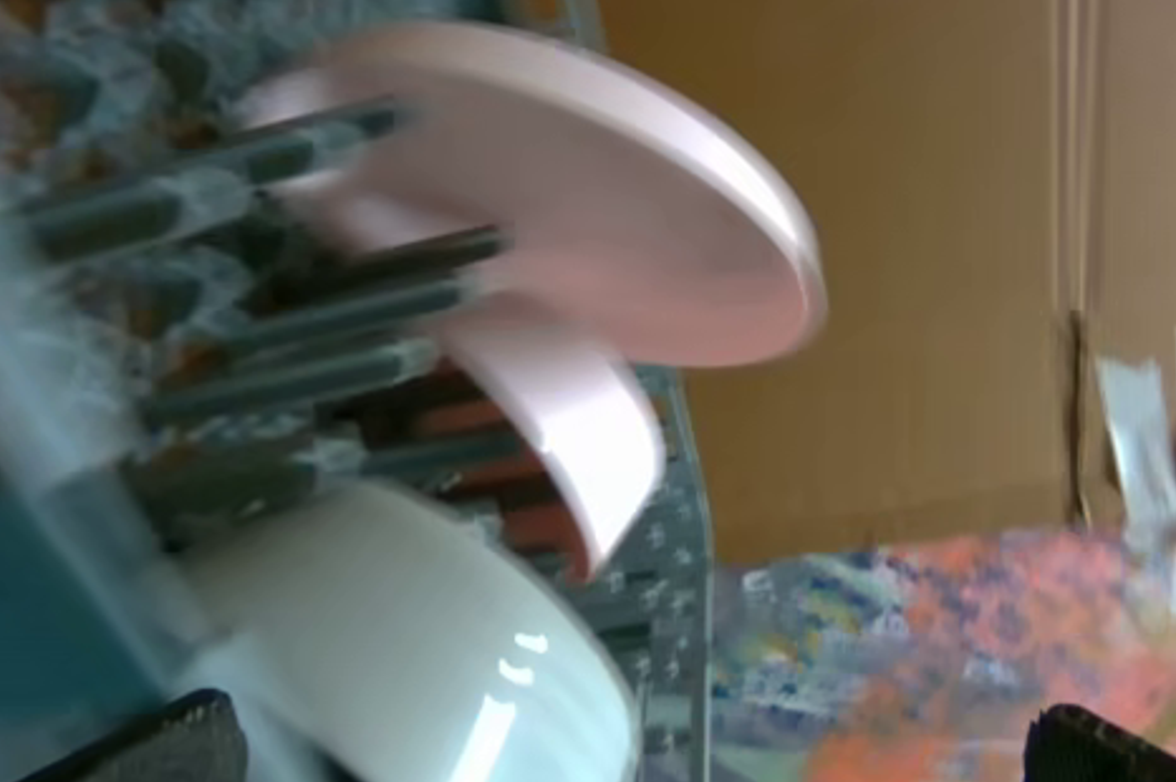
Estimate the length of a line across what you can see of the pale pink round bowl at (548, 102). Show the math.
True size ≈ 15.8 cm
Edge pixels: (283, 77), (824, 289)
Size in the image = sqrt((824 - 283)^2 + (289 - 77)^2) = 581 px
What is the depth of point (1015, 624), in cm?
87.5
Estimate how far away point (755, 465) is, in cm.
80.7
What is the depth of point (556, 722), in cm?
16.3
